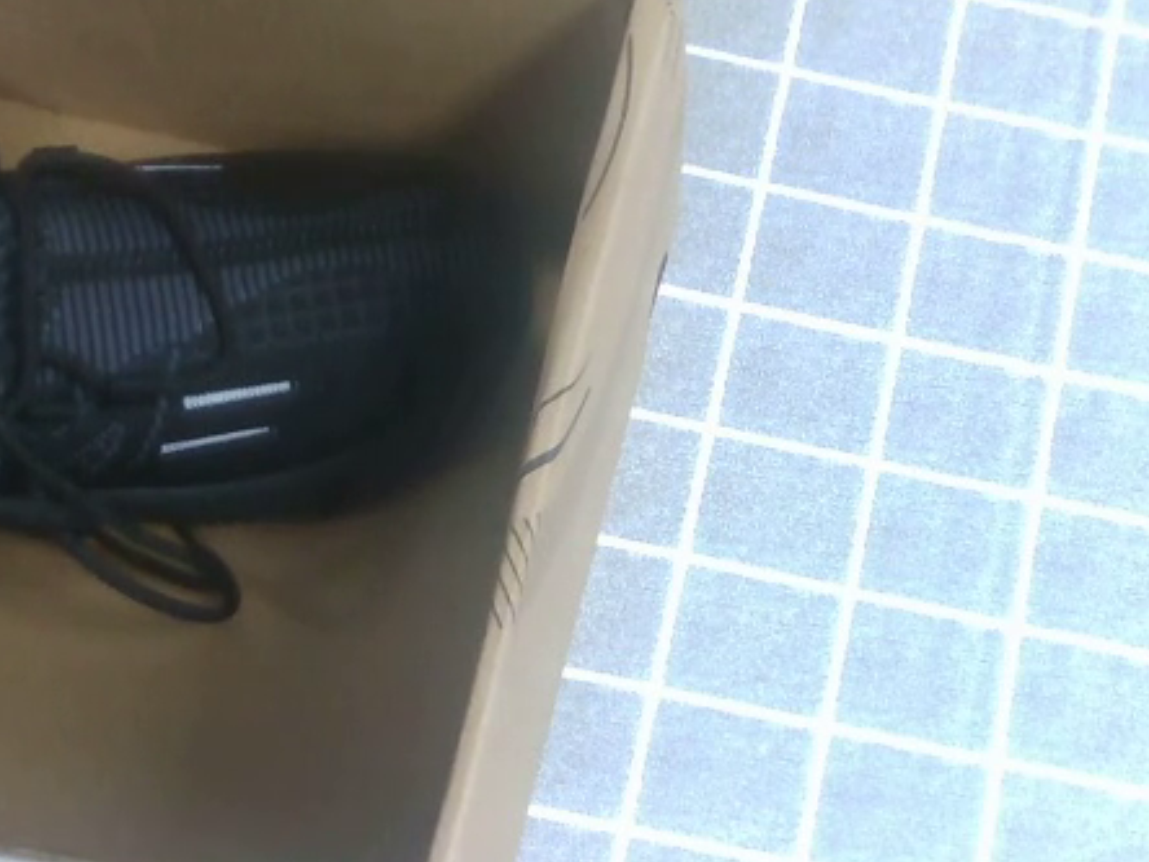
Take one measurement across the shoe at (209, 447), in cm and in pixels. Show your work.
True size ≈ 11.9 cm
Endpoints: (203, 620), (220, 157)
Apparent size = √((220 - 203)² + (620 - 157)²) = 463 px
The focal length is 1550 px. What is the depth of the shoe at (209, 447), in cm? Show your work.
Depth = focal length · true size / apparent size = 1550 · 11.9 / 463 = 39.8 cm
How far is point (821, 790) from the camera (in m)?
0.42
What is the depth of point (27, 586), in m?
0.42
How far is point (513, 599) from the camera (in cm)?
29.4
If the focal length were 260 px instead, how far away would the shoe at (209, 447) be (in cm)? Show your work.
Depth = focal length · true size / apparent size = 260 · 11.9 / 463 = 6.7 cm
